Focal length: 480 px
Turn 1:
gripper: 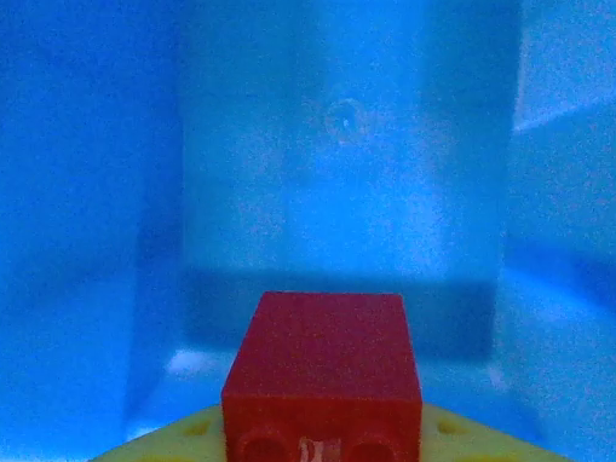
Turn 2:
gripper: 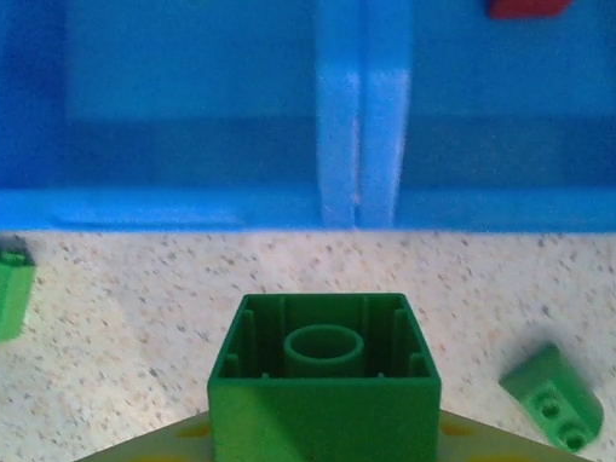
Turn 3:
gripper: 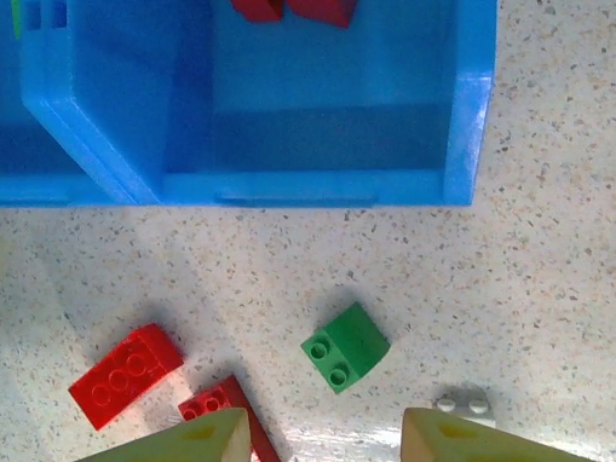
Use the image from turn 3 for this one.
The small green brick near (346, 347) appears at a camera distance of 23.5 cm.
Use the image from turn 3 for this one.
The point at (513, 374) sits 24.0 cm from the camera.
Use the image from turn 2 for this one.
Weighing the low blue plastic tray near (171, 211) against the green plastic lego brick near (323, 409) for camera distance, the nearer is the green plastic lego brick.
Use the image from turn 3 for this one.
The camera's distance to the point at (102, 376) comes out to 27.7 cm.
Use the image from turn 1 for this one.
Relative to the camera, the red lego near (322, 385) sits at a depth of 7.4 cm.
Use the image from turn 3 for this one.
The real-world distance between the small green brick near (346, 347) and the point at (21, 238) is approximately 23.1 cm.
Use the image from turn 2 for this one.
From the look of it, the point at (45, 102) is 21.6 cm from the camera.
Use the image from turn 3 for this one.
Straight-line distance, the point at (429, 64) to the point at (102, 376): 25.4 cm.
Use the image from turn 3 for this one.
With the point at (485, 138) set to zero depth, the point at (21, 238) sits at 7.4 cm.
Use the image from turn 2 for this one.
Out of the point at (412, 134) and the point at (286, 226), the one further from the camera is the point at (412, 134).
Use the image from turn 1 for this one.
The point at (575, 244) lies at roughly 13.0 cm from the camera.
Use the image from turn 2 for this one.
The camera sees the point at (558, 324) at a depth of 21.5 cm.
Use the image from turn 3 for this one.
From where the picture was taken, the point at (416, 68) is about 24.7 cm away.
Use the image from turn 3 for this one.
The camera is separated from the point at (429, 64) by 24.5 cm.
